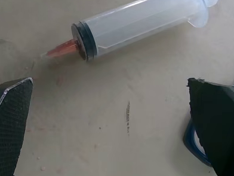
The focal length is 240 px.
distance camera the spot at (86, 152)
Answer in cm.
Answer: approx. 18.4 cm
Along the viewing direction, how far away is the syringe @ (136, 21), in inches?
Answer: approx. 8.2 in
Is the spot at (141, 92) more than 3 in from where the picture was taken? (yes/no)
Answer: yes
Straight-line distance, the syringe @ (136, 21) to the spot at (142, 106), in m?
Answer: approx. 0.073 m
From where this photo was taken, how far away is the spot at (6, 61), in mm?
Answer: approx. 205 mm
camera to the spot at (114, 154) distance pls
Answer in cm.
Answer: approx. 18.6 cm
